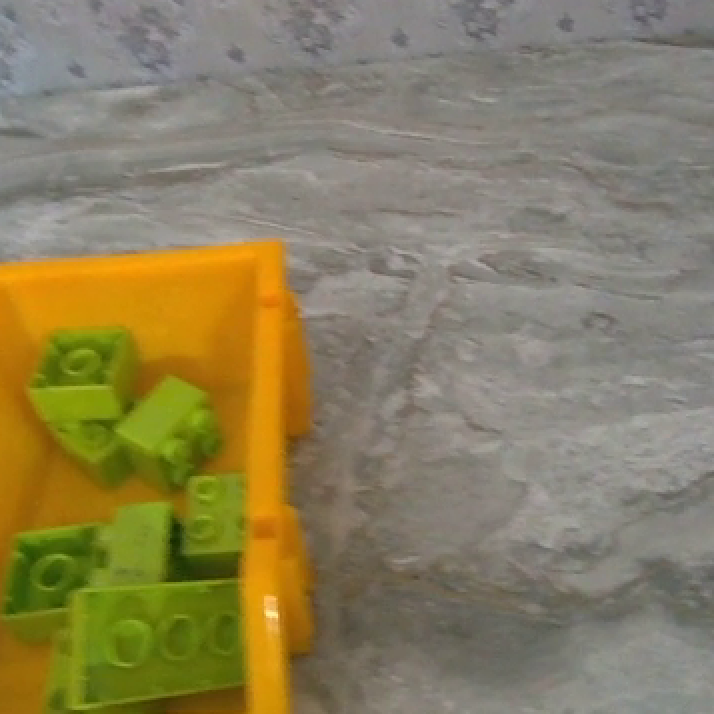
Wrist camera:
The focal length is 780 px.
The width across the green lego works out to 2.7 centimeters.
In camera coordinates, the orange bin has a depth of 29.9 centimeters.
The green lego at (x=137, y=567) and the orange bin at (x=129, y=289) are 10.3 centimeters apart.
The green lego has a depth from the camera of 25.3 centimeters.
